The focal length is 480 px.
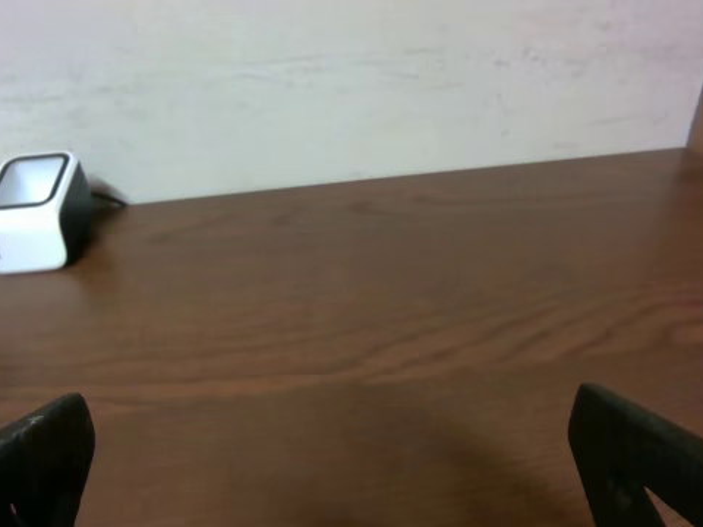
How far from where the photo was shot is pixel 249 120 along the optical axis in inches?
22.14

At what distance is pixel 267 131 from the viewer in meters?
0.57

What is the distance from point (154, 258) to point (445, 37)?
40.8 cm

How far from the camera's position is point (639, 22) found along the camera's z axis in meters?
0.58

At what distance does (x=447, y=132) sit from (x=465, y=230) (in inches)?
6.86

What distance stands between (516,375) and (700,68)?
54.5 cm

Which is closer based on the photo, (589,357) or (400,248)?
(589,357)

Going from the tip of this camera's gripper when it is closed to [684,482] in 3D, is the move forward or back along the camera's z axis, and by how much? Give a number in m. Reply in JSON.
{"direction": "back", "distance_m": 0.024}

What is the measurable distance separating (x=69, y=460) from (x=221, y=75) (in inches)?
20.61

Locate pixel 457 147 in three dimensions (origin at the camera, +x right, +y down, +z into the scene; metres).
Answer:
(0.136, -0.150, 0.620)

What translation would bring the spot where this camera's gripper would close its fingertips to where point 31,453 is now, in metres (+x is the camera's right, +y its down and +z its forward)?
(-0.045, -0.004, -0.022)

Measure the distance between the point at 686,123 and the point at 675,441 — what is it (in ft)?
2.41

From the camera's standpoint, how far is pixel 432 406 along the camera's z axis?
30.3 cm

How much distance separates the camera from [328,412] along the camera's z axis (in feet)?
0.99

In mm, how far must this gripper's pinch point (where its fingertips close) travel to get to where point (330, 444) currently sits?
201

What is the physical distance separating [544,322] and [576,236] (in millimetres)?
147

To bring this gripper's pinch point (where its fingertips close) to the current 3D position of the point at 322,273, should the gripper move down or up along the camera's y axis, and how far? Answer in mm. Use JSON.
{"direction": "up", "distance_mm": 26}

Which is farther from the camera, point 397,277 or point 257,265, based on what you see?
point 257,265

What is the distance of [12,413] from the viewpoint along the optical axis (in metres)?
0.31

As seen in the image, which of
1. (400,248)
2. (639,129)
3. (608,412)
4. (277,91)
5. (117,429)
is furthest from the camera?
(639,129)

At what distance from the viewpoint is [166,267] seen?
46.0 cm

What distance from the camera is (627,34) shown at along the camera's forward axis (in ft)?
1.91

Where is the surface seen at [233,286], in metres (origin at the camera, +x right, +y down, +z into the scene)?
(-0.107, 0.021, 0.427)

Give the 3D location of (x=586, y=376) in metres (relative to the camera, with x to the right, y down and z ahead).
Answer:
(0.153, 0.074, 0.319)

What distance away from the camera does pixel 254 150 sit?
580 mm

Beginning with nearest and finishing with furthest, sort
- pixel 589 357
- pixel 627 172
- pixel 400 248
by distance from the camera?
pixel 589 357, pixel 400 248, pixel 627 172
